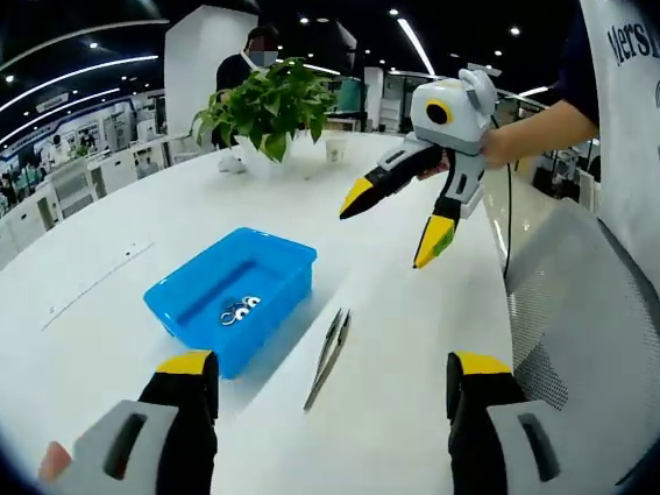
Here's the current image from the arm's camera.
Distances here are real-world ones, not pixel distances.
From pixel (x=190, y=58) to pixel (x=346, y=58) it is 248.7 centimeters.
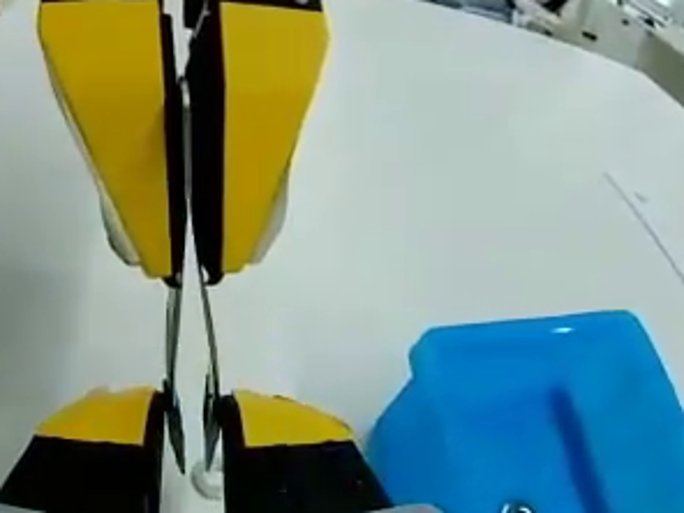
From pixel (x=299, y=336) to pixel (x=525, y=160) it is 27.0 centimeters.
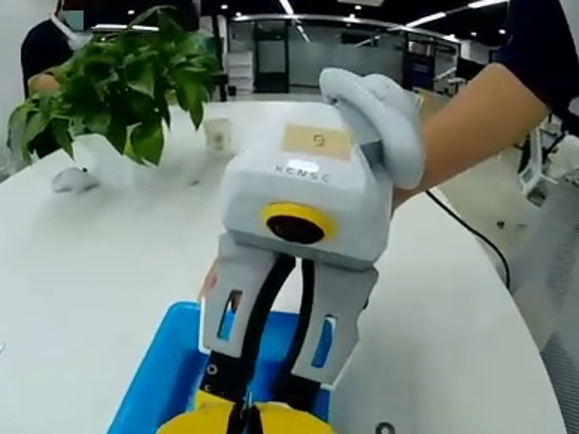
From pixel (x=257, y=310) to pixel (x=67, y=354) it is 20.9 centimeters.
